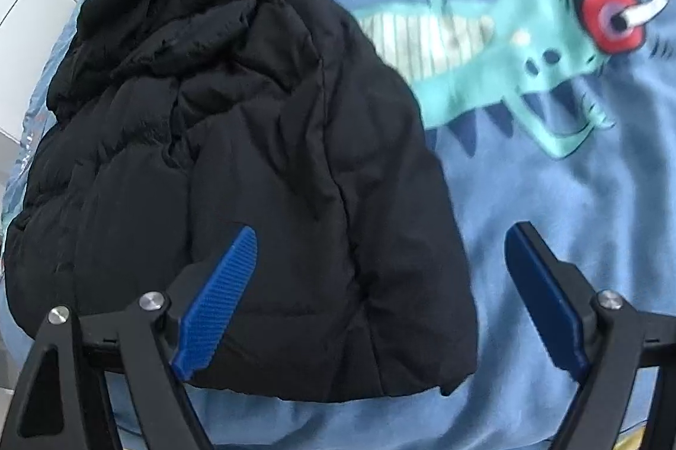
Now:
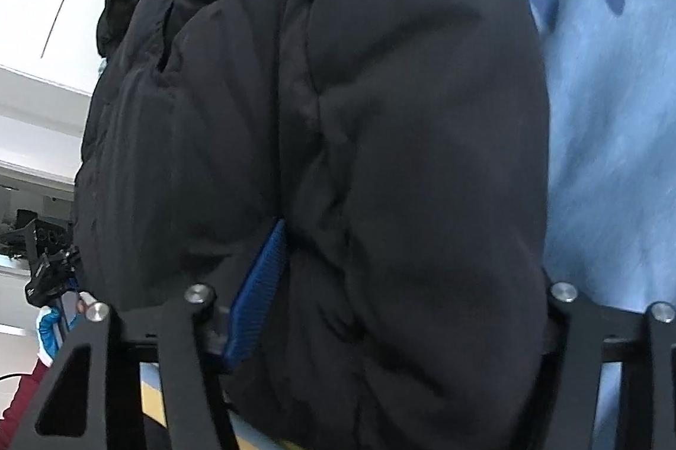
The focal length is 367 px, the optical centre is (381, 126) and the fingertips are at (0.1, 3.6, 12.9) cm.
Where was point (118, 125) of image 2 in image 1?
[122, 190]
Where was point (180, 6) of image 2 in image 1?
[184, 109]
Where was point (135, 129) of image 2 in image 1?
[149, 194]
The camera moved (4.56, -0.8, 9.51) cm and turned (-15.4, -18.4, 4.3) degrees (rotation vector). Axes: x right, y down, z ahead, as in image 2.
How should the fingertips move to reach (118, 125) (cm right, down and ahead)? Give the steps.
Same point in image 1: (122, 190)
Lens distortion: large, but it has little effect on this depth
Without the rotation = (122, 190) rotated by (15.4, 18.4, -4.3) degrees = (274, 100)
Shift in x = 274 - 118 = 156 px
Pixels from centre = 274 - 381 = -107 px
Depth = (focal length · move right - pixels from centre · move ahead) / shift = (367 · 4.56 - (-107) · 9.51) / 156 = (1673.52 - (-1017.57)) / 156 = 2691.09 / 156 = 17.3 cm
Right of the camera ≈ -15.3 cm
Down from the camera ≈ -0.1 cm
Offset = (right, down, depth) - fingertips = (-15.3, -0.1, 17.3) - (0.1, 3.6, 12.9) = (-15.4, -3.7, 4.4) cm
Is that point where the fingertips would close? no
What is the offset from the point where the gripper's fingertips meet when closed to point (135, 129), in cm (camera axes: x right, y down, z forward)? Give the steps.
Same point in image 1: (149, 194)
Lens distortion: large, but it has little effect on this depth
Without the rotation = (149, 194) rotated by (15.4, 18.4, -4.3) degrees = (294, 102)
Shift in x = 294 - 135 = 159 px
Pixels from centre = 294 - 381 = -87 px
Depth = (focal length · move right - pixels from centre · move ahead) / shift = (367 · 4.56 - (-87) · 9.51) / 159 = (1673.52 - (-827.37)) / 159 = 2500.89 / 159 = 15.7 cm
Right of the camera ≈ -12.5 cm
Down from the camera ≈ 0.1 cm
Offset = (right, down, depth) - fingertips = (-12.5, 0.1, 15.7) - (0.1, 3.6, 12.9) = (-12.6, -3.5, 2.8) cm
Is that point where the fingertips would close? no
